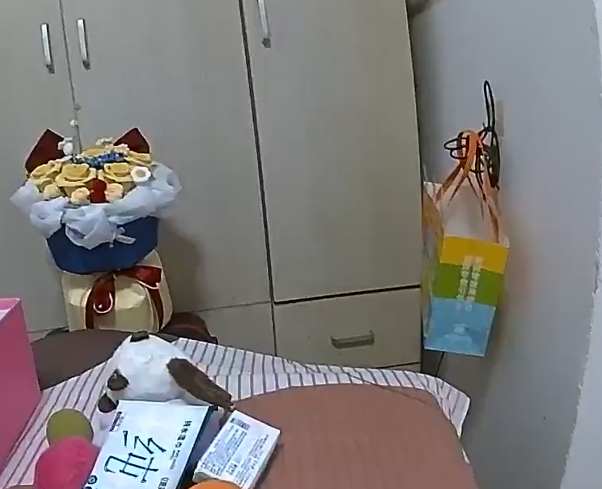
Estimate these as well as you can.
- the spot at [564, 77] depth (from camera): 69.0 cm
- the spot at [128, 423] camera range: 41.7 cm
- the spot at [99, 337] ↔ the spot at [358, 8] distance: 85.0 cm
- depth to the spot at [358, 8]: 117.0 cm
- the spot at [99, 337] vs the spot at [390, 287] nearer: the spot at [99, 337]
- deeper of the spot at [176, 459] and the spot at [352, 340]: the spot at [352, 340]
